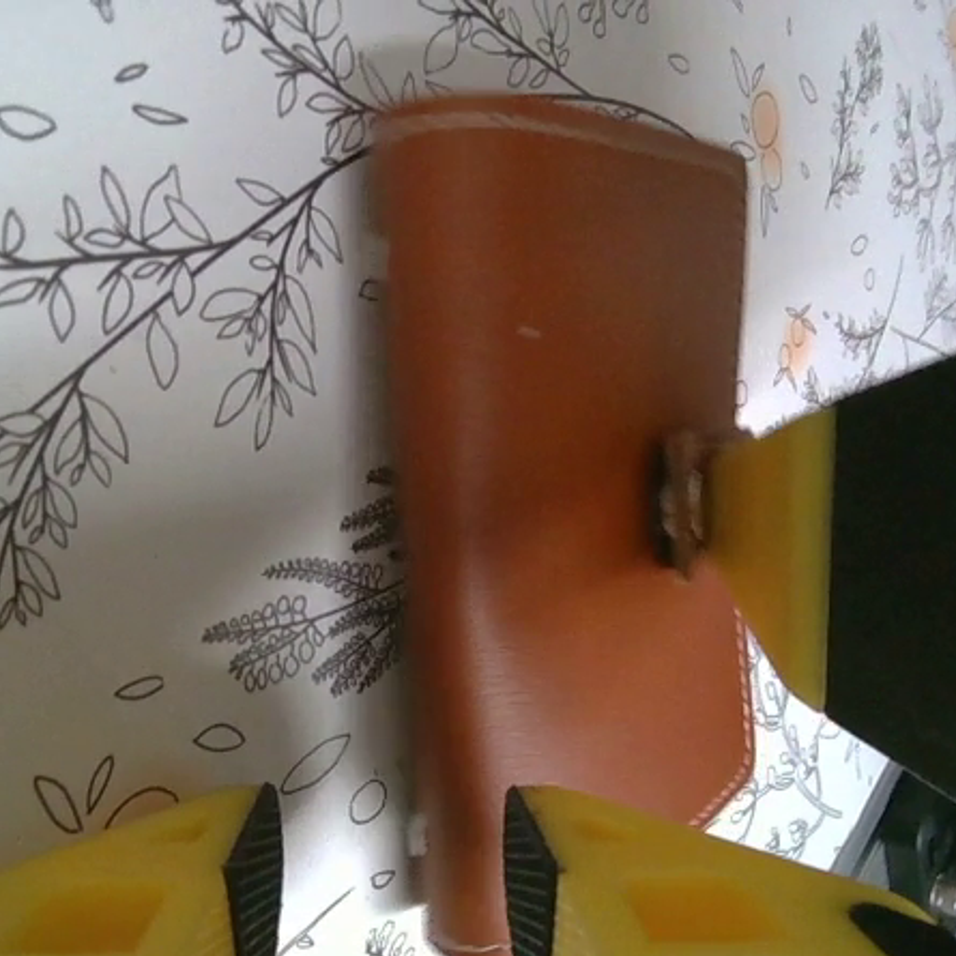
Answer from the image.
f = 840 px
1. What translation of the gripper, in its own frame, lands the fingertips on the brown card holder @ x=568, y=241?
Move 23 mm to the right, 57 mm up and 44 mm forward.
